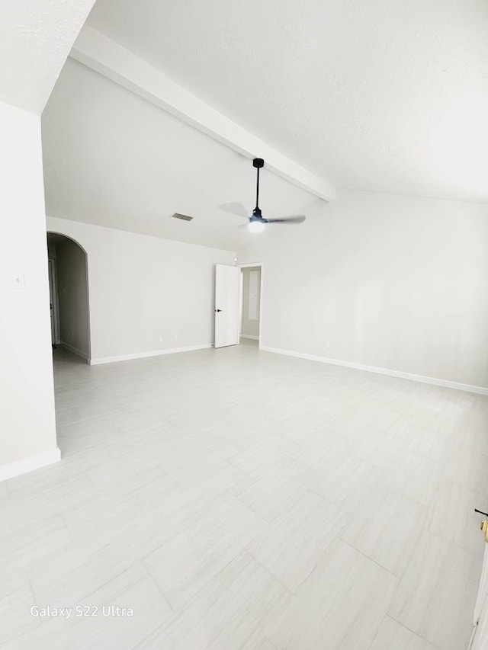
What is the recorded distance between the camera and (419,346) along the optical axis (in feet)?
15.2

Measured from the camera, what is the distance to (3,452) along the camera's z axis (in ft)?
6.68

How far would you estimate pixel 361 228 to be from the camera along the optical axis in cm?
510

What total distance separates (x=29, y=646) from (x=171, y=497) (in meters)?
0.89

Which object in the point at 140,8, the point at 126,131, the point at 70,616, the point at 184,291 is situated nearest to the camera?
the point at 70,616

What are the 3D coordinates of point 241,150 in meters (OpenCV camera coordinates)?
(-0.03, -2.13, 3.37)

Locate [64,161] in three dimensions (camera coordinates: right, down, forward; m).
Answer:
(-2.21, -2.01, 3.39)

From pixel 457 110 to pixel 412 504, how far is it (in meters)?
2.82

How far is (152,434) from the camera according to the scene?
2693 mm

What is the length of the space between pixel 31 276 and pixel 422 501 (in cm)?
323

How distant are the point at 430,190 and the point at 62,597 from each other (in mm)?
5409

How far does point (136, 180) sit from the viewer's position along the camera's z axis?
3980 mm

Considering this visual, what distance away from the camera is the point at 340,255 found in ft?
17.9

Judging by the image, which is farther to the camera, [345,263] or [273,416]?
[345,263]

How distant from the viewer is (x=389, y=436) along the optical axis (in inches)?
111

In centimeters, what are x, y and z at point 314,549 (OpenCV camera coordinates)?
(39, 125, 153)

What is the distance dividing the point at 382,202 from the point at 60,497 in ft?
18.8

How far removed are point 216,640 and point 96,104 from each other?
13.3 ft

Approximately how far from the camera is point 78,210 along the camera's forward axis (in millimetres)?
4406

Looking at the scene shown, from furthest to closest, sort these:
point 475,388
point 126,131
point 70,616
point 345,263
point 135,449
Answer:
point 345,263 → point 475,388 → point 126,131 → point 135,449 → point 70,616

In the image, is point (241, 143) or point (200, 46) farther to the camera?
point (241, 143)

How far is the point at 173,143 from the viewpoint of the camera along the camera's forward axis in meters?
3.41
